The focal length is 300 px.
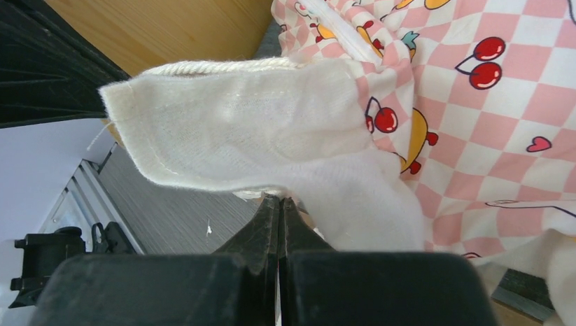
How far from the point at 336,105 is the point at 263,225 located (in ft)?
0.230

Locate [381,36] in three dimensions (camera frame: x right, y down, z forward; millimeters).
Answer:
(57, -77, 185)

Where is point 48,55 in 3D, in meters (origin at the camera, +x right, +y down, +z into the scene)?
(-0.106, -0.048, 0.132)

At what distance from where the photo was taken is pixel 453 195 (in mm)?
160

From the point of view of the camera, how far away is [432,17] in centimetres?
17.4

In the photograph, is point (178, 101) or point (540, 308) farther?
point (540, 308)

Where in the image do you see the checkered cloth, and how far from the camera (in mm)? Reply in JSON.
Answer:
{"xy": [496, 122], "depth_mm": 143}

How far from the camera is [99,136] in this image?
0.645 metres

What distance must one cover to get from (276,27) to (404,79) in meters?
0.229

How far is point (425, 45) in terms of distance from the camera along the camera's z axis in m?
0.165

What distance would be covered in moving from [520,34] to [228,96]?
0.137 meters

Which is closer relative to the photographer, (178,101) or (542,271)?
(178,101)

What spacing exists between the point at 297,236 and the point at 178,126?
2.68 inches

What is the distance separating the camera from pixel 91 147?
647 mm

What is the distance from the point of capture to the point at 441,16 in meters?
0.169

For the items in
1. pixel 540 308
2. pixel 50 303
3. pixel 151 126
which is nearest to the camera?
pixel 50 303

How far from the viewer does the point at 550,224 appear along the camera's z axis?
4.56 inches

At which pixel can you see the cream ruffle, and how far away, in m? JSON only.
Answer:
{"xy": [258, 130], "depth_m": 0.133}

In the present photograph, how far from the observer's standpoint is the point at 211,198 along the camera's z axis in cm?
42.8
